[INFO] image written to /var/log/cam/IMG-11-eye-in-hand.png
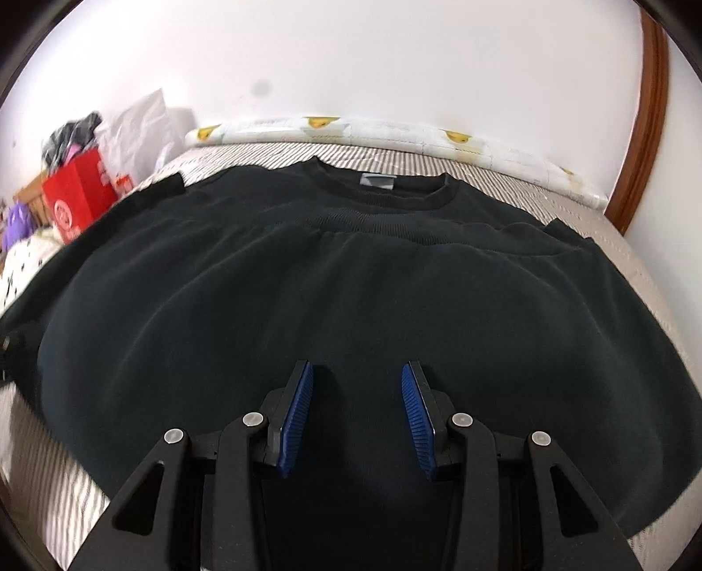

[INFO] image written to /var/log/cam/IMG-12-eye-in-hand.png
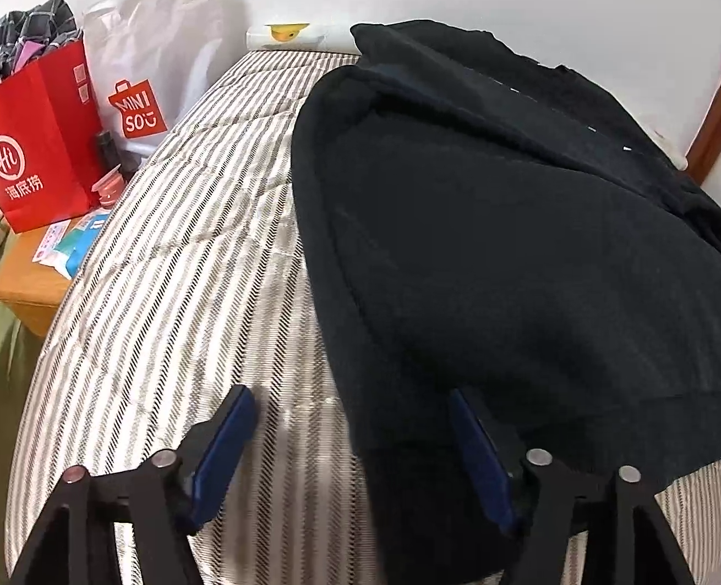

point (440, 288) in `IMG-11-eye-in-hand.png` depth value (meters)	0.142
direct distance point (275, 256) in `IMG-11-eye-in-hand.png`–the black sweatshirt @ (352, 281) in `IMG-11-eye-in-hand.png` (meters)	0.048
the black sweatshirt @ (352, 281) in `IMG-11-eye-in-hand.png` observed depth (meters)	0.147
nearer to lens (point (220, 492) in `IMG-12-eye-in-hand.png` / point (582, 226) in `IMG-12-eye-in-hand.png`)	point (220, 492) in `IMG-12-eye-in-hand.png`
